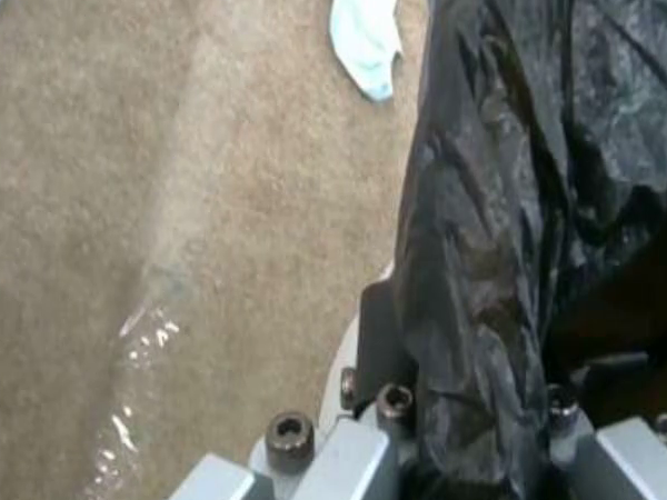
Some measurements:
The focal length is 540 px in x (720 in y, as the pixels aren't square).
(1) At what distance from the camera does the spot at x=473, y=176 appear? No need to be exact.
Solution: About 11 cm.
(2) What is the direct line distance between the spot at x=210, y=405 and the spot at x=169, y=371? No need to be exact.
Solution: About 4 cm.
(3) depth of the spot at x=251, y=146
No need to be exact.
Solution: About 50 cm.
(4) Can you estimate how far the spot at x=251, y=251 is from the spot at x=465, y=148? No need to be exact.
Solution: About 37 cm.
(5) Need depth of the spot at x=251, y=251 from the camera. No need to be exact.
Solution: About 46 cm.
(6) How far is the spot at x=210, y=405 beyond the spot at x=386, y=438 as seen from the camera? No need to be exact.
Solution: About 32 cm.
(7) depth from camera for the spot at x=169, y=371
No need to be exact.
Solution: About 41 cm.
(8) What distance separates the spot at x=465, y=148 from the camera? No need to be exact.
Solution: About 11 cm.
